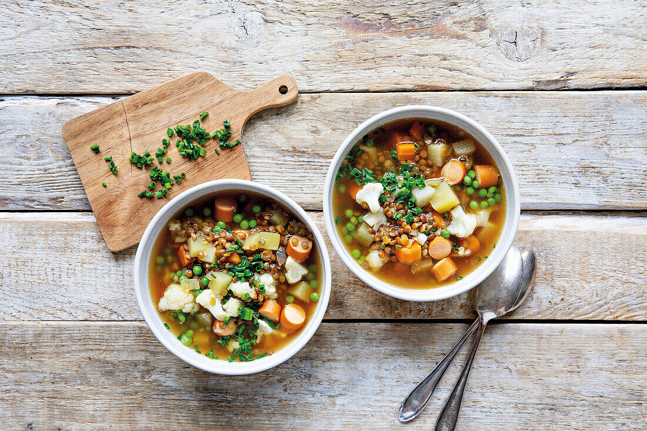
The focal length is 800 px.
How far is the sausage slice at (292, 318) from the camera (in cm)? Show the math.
Edges: (291, 302), (291, 333)
True size across the view ≈ 2.7 cm
Size in pixels = 333 − 302 = 31 px
Distance from the camera = focal length × true size ÷ size in pixels = 800 × 2.7 ÷ 31 = 69.7 cm
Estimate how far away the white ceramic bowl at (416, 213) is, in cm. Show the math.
Edges: (323, 203), (519, 203)
True size across the view ≈ 17.3 cm
Size in pixels = 519 − 323 = 196 px
Distance from the camera = focal length × true size ÷ size in pixels = 800 × 17.3 ÷ 196 = 70.6 cm
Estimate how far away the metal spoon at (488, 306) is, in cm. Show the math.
Edges: (532, 249), (435, 427)
True size across the view ≈ 19.4 cm
Size in pixels = √((532 − 435)² + (427 − 249)²) = 203 px
Distance from the camera = focal length × true size ÷ size in pixels = 800 × 19.4 ÷ 203 = 76.5 cm
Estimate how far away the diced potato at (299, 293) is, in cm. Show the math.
Edges: (287, 289), (311, 299)
True size across the view ≈ 2.3 cm
Size in pixels = √((311 − 287)² + (299 − 289)²) = 26 px
Distance from the camera = focal length × true size ÷ size in pixels = 800 × 2.3 ÷ 26 = 70.8 cm
